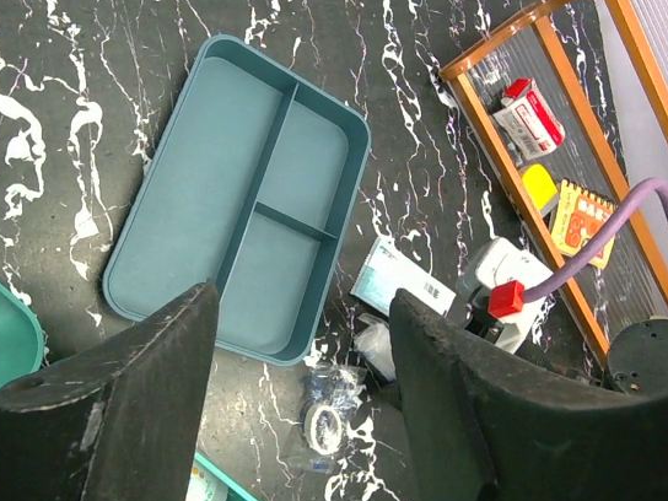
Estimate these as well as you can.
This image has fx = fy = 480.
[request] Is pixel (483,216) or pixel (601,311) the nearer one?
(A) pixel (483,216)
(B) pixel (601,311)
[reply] (A)
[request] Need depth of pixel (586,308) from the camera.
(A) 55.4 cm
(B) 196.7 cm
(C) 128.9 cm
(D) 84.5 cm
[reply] (A)
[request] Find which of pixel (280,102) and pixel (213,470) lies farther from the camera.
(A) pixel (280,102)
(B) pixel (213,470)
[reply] (A)
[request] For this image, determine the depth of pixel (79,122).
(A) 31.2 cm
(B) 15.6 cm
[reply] (A)
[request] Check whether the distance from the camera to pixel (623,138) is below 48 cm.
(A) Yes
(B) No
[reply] (B)
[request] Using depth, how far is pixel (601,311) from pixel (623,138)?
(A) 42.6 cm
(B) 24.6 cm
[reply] (B)
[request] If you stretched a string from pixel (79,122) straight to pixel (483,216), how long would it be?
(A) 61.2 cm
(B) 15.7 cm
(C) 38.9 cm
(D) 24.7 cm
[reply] (C)
